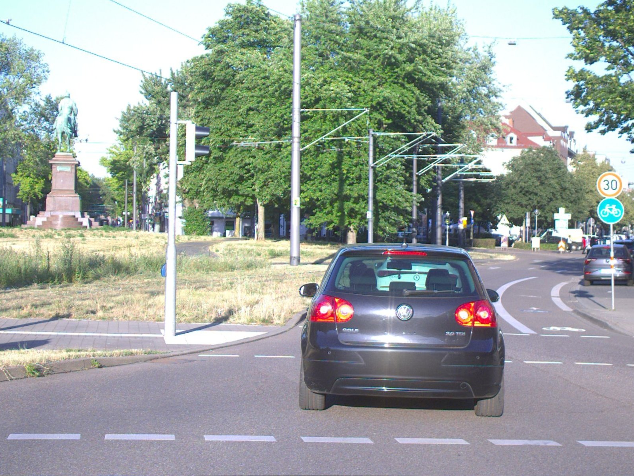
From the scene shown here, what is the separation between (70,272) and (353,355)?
27052 millimetres

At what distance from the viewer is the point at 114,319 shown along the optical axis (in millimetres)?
22343

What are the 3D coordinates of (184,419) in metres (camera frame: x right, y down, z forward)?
(-1.06, 1.44, 10.84)

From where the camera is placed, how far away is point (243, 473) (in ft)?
27.7

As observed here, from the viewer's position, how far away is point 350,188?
78394 millimetres

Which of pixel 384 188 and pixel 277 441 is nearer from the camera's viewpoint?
pixel 277 441

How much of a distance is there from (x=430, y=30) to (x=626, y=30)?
38.5 metres

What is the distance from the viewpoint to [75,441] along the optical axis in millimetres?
9498

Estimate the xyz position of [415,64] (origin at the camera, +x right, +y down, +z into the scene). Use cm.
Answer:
(552, -965, 7626)

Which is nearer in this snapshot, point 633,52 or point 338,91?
point 633,52

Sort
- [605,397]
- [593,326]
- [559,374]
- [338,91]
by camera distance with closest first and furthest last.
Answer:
[605,397] → [559,374] → [593,326] → [338,91]

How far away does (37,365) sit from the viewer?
551 inches

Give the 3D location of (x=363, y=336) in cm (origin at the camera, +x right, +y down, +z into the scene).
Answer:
(37, 77, 1069)

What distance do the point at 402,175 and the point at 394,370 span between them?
222 ft

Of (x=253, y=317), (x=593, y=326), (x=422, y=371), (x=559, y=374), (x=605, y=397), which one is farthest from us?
(x=593, y=326)

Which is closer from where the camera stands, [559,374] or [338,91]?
[559,374]

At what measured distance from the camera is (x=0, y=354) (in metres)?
15.1

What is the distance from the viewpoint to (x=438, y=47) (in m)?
77.5

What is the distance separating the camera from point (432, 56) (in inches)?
3054

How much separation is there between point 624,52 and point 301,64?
3695cm

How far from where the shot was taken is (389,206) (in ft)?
261

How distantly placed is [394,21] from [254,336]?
5759cm

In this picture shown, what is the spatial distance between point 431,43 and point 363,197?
9651mm
